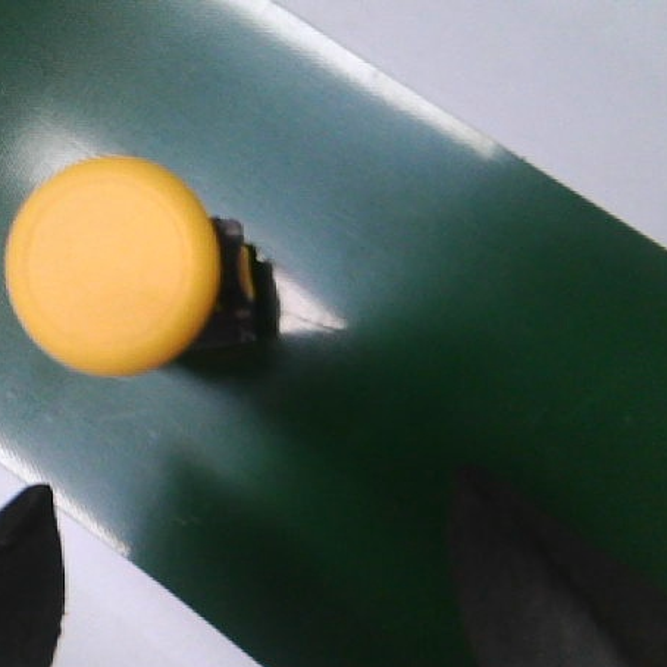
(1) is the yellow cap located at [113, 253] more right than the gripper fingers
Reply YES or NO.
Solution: NO
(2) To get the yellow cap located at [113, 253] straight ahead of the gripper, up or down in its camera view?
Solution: up
